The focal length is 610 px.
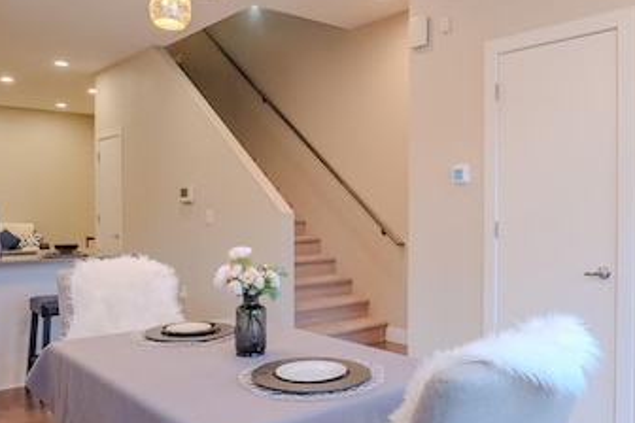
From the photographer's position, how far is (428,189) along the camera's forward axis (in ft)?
11.9

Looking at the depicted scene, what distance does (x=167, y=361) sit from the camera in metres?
1.93

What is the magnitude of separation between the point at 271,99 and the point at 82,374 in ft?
16.8

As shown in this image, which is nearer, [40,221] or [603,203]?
[603,203]

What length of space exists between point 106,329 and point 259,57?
4.84m

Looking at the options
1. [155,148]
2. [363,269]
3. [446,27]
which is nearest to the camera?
[446,27]

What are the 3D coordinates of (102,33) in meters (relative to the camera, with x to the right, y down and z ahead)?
(-2.02, -1.70, 5.99)

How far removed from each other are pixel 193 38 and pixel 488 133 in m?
5.67

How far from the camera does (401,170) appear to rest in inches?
200

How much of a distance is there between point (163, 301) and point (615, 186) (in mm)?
2146

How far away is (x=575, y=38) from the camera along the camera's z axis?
9.50 feet

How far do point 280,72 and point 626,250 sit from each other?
461cm

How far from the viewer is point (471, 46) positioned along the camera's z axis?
3380 mm

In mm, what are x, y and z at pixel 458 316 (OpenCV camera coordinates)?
(822, 608, 3452)

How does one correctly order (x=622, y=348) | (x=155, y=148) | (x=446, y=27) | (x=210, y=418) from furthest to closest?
(x=155, y=148), (x=446, y=27), (x=622, y=348), (x=210, y=418)

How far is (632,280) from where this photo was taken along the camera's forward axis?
2687 millimetres

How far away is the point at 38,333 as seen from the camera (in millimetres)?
4481

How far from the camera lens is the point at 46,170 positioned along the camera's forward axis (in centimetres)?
1072

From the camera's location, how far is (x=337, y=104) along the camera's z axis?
228 inches

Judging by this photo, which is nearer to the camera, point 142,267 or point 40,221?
point 142,267

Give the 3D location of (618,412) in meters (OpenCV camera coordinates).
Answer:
(1.43, 0.96, 2.76)

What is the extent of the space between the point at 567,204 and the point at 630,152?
1.31ft

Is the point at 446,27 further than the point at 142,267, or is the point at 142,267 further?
the point at 446,27
